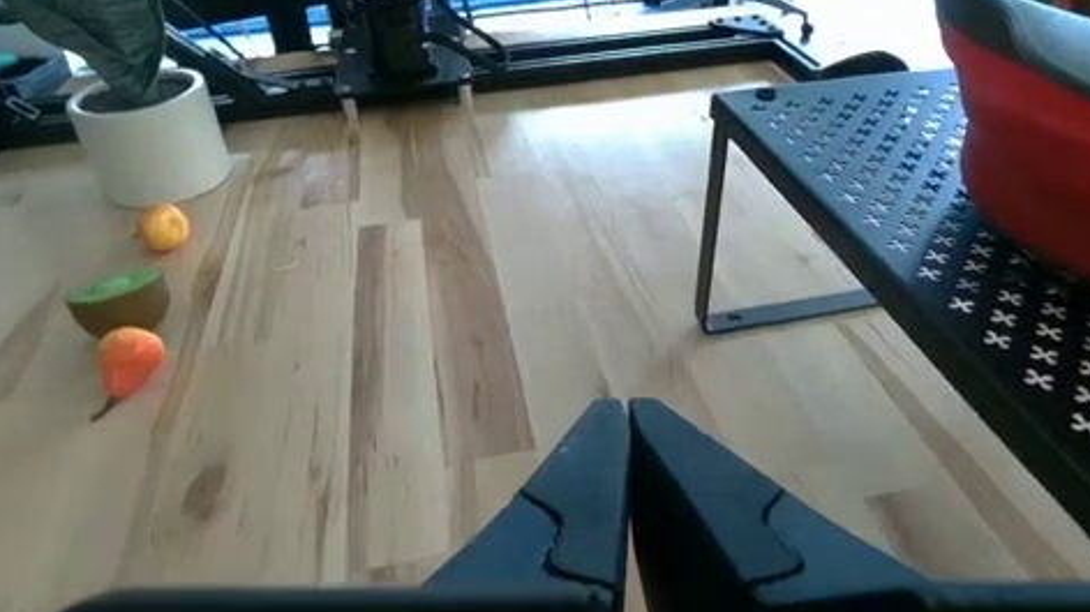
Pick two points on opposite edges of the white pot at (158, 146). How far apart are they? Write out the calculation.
Real size ≈ 9.4 cm
Edges: (89, 159), (216, 116)
Apparent size = √((216 − 89)² + (159 − 116)²) = 134 px
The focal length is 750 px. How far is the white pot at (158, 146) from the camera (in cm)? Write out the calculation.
Depth = focal length × real size / apparent size = 750 × 9.4 / 134 = 52.6 cm
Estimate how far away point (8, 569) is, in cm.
31.2
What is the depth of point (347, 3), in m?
0.67
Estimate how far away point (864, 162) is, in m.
0.28
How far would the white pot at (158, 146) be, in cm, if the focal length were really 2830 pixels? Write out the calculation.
Depth = focal length × real size / apparent size = 2830 × 9.4 / 134 = 198.5 cm
